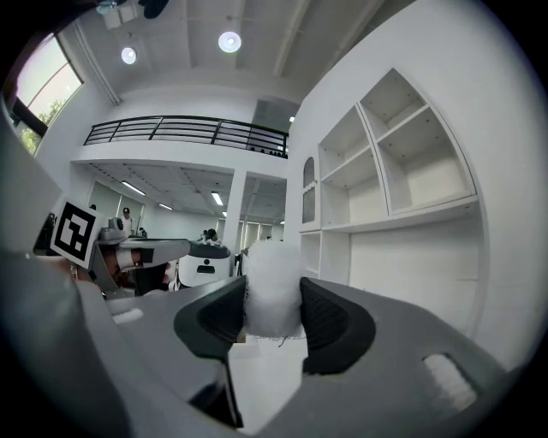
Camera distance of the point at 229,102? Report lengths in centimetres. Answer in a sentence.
The camera sees the point at 229,102 at a depth of 260.9cm.

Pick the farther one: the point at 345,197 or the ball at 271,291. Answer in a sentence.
Between the point at 345,197 and the ball at 271,291, the greater distance from the camera belongs to the point at 345,197.

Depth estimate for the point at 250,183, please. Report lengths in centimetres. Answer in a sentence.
Looking through the camera, the point at 250,183 is about 276.1cm away.

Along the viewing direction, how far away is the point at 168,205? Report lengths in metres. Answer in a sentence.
The estimated depth of the point at 168,205 from the camera is 4.703m.

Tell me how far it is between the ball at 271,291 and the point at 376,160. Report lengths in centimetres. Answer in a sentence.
The Euclidean distance from the ball at 271,291 to the point at 376,160 measures 58.0cm.

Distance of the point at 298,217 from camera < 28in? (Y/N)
N

